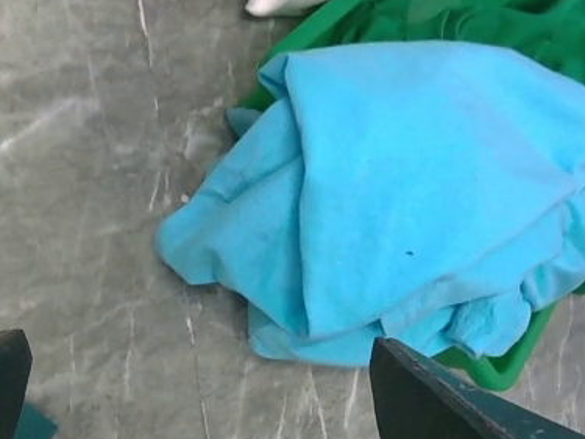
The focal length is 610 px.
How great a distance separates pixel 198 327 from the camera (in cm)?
33.4

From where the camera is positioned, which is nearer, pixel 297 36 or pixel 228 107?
pixel 297 36

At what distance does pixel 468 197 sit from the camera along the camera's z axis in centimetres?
29.6

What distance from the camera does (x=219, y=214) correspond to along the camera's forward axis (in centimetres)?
30.4

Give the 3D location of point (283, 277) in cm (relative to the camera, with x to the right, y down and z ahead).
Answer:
(-0.5, 2.8, 29.0)

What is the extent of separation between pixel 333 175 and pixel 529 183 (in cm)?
10.4

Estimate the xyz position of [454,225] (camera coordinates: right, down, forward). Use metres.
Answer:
(0.074, 0.003, 0.291)

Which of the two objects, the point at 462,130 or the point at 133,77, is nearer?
the point at 462,130

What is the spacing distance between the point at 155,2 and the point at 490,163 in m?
0.21

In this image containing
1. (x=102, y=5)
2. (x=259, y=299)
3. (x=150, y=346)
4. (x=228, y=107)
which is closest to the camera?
(x=259, y=299)

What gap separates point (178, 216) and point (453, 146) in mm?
138

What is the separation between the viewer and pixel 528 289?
14.41 inches

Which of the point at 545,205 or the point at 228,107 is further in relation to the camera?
the point at 228,107

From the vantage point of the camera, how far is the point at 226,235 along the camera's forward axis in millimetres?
290

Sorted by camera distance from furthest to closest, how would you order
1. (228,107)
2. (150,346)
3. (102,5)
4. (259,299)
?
(228,107) → (102,5) → (150,346) → (259,299)

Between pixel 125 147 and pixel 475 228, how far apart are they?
0.18 meters

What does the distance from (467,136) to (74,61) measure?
0.668 ft

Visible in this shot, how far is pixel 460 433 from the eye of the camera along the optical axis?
0.308 ft

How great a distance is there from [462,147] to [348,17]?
142mm

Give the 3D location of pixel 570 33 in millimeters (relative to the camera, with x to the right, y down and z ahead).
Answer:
(172, -115, 414)

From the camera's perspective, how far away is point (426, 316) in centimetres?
31.8

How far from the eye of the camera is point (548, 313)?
41.4cm

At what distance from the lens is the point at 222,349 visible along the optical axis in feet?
1.11
